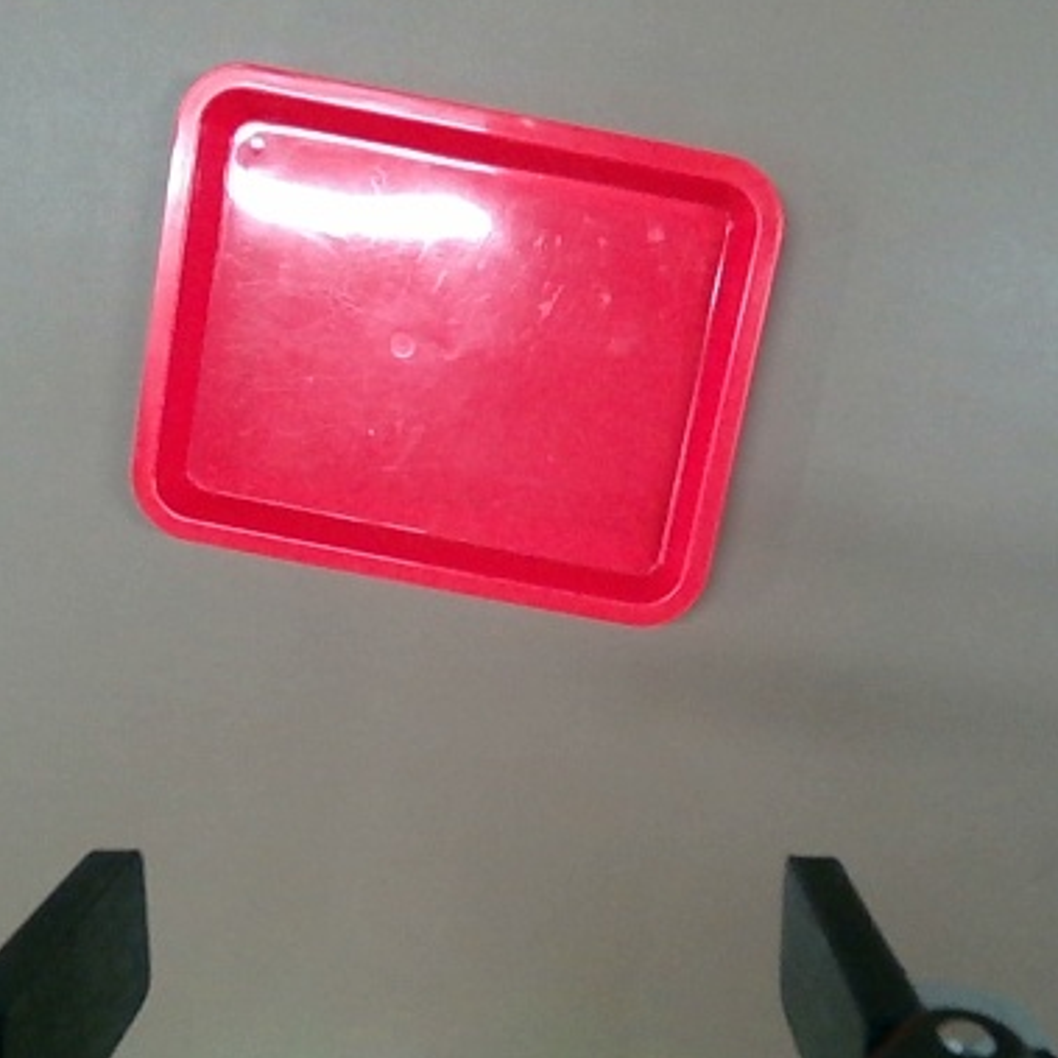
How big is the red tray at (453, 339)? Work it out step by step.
True span ≈ 33.4 cm
Edges: (155, 291), (745, 401)
Span in the image = √((745 - 155)² + (401 - 291)²) = 600 px
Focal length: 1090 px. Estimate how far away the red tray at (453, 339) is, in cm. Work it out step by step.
Depth = focal length × true span / span in the image = 1090 × 33.4 / 600 = 60.7 cm
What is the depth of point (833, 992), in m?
0.124
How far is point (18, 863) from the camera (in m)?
0.692
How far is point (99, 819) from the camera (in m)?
0.686
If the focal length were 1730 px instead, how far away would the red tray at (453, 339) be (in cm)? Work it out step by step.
Depth = focal length × true span / span in the image = 1730 × 33.4 / 600 = 96.3 cm
